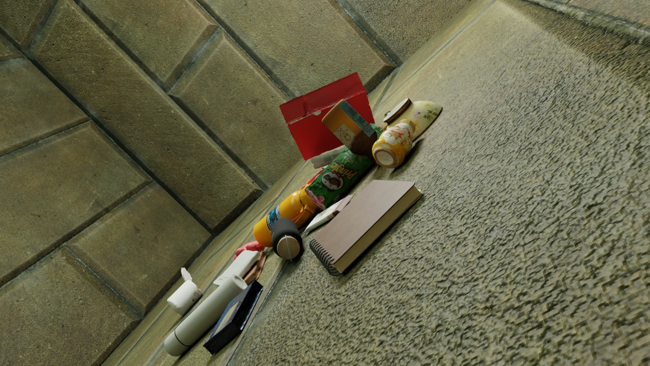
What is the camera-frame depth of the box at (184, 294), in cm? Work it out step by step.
Opposite edges: (192, 278), (168, 303)
Real size across the view ≈ 12.0 cm
Size in pixels = √((192 - 168)² + (303 - 278)²) = 35 px
Focal length ≈ 470 px
Distance = focal length · real size / size in pixels = 470 · 12.0 / 35 = 161.1 cm
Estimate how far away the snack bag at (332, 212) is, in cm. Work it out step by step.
Opposite edges: (305, 229), (351, 198)
Real size across the view ≈ 11.6 cm
Size in pixels = √((351 - 305)² + (229 - 198)²) = 55 px
Distance = focal length · real size / size in pixels = 470 · 11.6 / 55 = 99.1 cm
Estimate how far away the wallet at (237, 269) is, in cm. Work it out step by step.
Opposite edges: (253, 250), (219, 285)
Real size across the view ≈ 11.6 cm
Size in pixels = √((253 - 219)² + (285 - 250)²) = 49 px
Distance = focal length · real size / size in pixels = 470 · 11.6 / 49 = 111.3 cm
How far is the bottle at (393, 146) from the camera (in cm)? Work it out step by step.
Opposite edges: (410, 120), (380, 165)
Real size across the view ≈ 10.2 cm
Size in pixels = √((410 - 380)² + (165 - 120)²) = 54 px
Distance = focal length · real size / size in pixels = 470 · 10.2 / 54 = 88.8 cm
